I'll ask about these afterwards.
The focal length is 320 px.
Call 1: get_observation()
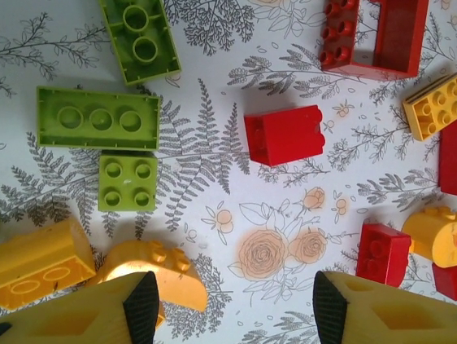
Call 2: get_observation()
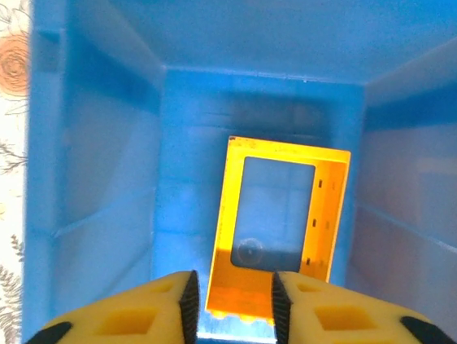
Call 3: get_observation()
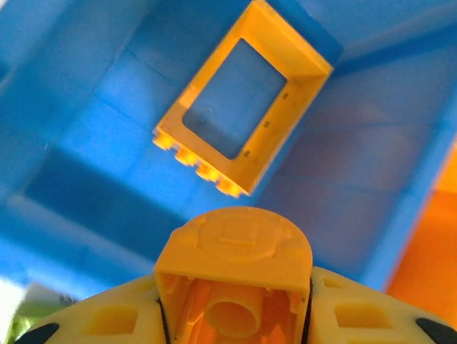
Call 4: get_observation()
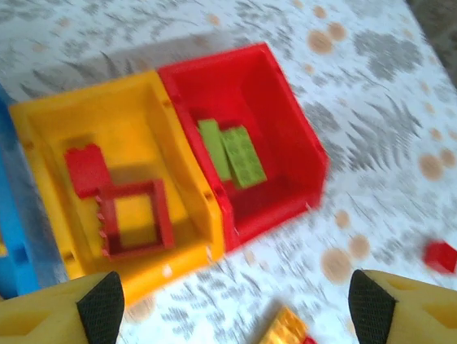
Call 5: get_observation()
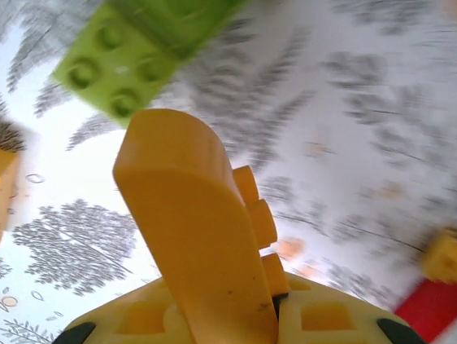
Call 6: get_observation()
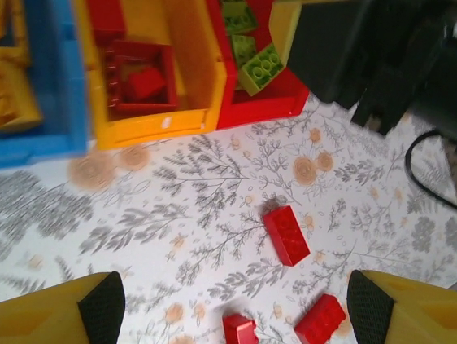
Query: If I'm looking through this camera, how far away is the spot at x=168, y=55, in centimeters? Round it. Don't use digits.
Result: thirty-two centimetres
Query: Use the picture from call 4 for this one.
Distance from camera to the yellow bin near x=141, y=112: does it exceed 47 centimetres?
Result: no
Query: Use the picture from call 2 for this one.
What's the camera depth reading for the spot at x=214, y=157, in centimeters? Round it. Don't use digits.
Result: twenty centimetres
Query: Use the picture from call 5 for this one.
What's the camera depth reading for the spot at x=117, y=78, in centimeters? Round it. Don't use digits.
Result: eleven centimetres
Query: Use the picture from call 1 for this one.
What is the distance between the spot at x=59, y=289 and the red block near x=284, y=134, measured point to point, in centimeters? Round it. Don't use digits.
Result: sixteen centimetres
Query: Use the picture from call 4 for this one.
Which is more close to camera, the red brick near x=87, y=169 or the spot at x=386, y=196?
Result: the red brick near x=87, y=169
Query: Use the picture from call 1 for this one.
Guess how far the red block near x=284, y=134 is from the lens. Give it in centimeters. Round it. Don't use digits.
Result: nineteen centimetres
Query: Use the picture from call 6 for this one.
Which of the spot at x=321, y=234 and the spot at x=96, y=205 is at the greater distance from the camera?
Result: the spot at x=321, y=234
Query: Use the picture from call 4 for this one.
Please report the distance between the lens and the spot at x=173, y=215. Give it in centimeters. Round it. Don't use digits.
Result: thirty-two centimetres
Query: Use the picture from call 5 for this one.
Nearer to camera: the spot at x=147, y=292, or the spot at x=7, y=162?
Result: the spot at x=147, y=292
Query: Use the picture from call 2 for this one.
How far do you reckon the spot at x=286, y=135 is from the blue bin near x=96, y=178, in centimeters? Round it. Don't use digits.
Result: twelve centimetres
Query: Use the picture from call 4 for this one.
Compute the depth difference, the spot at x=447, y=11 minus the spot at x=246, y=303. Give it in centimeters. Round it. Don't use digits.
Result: twenty-two centimetres
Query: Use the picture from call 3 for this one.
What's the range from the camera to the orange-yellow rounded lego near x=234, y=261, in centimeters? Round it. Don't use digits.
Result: seven centimetres
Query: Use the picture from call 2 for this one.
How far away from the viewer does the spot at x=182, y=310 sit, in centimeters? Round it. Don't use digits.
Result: seven centimetres
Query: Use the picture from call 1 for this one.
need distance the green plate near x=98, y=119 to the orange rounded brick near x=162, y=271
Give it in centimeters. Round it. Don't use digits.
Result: nine centimetres
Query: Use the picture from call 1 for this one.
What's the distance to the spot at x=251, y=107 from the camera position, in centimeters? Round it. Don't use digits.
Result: twenty-two centimetres
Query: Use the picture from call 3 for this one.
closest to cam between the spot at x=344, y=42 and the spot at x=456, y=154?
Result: the spot at x=456, y=154
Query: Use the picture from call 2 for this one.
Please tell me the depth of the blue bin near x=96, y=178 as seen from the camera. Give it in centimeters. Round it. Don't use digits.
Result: twelve centimetres
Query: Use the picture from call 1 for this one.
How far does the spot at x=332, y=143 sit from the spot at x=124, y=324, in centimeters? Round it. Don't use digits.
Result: twenty-one centimetres
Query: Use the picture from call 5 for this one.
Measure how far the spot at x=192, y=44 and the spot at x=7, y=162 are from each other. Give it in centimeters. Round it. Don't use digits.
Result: nine centimetres
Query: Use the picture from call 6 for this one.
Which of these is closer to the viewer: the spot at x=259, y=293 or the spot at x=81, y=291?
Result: the spot at x=81, y=291
